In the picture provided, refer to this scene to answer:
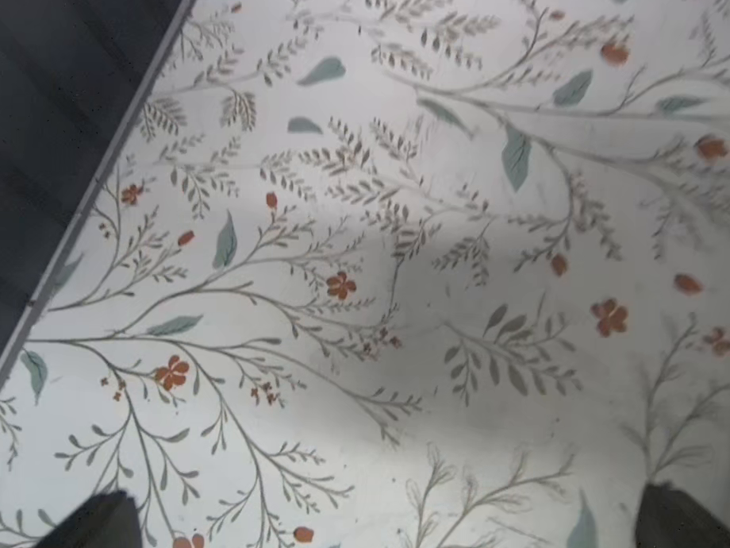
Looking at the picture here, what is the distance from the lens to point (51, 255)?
0.375m

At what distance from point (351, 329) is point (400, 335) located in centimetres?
2.5

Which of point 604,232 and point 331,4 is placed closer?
point 604,232

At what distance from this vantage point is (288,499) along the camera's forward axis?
0.249 metres

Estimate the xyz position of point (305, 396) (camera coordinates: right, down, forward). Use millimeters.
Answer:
(-28, 54, 264)

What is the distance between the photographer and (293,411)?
0.862 feet

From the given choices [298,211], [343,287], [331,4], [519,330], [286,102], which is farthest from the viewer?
[331,4]

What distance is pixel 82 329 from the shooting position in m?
0.301

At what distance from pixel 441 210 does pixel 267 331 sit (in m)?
0.109

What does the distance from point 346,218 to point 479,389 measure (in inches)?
4.29

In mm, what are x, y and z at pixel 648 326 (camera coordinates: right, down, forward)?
(131, 22, 245)

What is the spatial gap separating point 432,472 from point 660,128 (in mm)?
205

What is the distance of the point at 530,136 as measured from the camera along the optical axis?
0.290 metres

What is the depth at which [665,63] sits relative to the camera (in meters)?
0.292

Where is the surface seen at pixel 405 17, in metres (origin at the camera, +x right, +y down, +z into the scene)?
(0.028, -0.159, 0.337)

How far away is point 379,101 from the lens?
1.038 ft

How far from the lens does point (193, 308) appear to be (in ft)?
0.959

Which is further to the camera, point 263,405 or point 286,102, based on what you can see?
point 286,102

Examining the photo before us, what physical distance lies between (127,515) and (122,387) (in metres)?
0.203

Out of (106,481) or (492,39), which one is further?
(492,39)

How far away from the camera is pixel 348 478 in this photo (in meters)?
0.247

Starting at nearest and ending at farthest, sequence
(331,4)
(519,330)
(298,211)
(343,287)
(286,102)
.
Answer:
1. (519,330)
2. (343,287)
3. (298,211)
4. (286,102)
5. (331,4)

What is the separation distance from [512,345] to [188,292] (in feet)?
0.566
